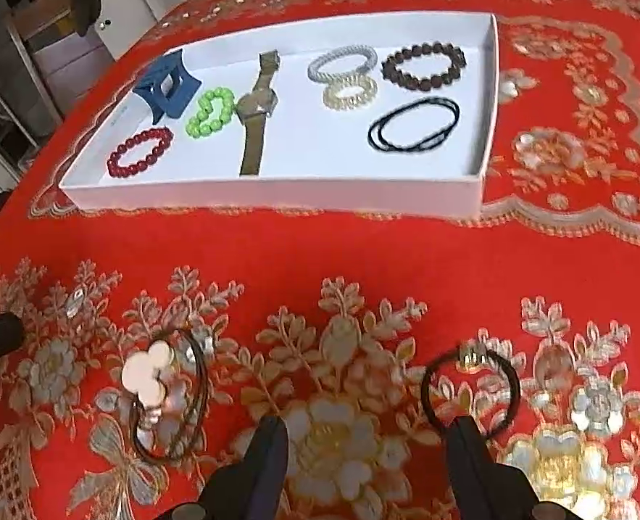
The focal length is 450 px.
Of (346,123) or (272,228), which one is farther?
(346,123)

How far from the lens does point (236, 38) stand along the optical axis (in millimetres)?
411

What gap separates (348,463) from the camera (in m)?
0.18

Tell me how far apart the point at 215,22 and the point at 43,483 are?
57.5 cm

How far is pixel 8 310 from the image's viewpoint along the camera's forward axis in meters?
0.32

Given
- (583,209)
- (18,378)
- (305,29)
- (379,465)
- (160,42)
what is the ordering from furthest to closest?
1. (160,42)
2. (305,29)
3. (18,378)
4. (583,209)
5. (379,465)

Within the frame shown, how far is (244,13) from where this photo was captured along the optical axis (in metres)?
0.54

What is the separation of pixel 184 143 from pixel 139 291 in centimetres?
14.5

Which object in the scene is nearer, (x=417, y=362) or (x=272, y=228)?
(x=417, y=362)

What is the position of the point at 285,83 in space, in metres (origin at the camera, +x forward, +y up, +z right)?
(0.371, 0.155, -0.032)

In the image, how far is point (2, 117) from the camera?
6.070ft

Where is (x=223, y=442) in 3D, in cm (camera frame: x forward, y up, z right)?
(20.2, -8.8, -4.9)

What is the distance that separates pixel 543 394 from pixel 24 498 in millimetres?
311

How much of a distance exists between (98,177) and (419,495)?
36.9cm

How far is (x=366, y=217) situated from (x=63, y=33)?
3.536 feet

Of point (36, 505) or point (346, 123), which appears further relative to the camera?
point (346, 123)

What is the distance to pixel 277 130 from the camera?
330mm

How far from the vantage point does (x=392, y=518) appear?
0.16 meters

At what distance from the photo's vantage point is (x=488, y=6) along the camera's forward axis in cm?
39.2

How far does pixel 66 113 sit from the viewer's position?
1035mm

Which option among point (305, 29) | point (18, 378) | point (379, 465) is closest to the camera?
point (379, 465)

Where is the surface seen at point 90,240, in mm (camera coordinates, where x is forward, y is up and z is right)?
(331, 20, -187)

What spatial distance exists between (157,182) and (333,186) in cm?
12.6
